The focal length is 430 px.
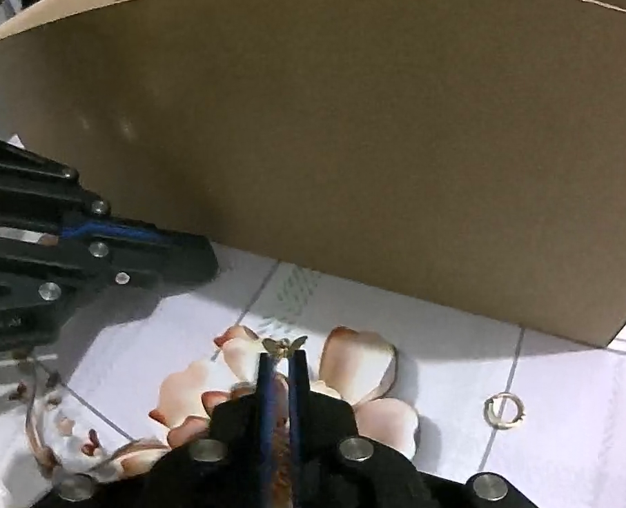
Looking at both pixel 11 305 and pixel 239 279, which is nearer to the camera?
pixel 11 305

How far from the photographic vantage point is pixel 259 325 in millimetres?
156

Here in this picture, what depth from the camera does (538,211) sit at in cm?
9.8

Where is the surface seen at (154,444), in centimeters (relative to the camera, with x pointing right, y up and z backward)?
(-5.4, -6.5, -12.8)

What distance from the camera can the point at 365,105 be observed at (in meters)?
0.096

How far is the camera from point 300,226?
14.8 cm

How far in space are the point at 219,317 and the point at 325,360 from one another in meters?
0.046

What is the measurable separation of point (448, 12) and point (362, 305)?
4.25 inches

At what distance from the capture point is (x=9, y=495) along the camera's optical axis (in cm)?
11.4

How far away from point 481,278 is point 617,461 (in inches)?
3.07

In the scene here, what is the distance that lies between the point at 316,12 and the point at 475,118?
42mm

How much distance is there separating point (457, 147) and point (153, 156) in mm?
110

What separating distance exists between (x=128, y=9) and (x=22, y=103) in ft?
0.355

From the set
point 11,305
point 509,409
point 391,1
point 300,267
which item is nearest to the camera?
point 391,1

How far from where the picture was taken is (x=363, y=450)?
0.249 feet

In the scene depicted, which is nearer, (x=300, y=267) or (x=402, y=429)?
(x=402, y=429)

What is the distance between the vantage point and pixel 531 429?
114 millimetres

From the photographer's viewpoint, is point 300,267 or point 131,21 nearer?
point 131,21

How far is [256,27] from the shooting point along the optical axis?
0.291 ft

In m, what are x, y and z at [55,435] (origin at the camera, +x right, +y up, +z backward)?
(-0.099, -0.070, -0.131)

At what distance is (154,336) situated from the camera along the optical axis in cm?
15.8

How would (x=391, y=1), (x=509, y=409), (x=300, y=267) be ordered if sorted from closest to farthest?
(x=391, y=1), (x=509, y=409), (x=300, y=267)

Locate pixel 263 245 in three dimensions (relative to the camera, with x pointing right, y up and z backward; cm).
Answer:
(-2.0, 0.4, -16.8)
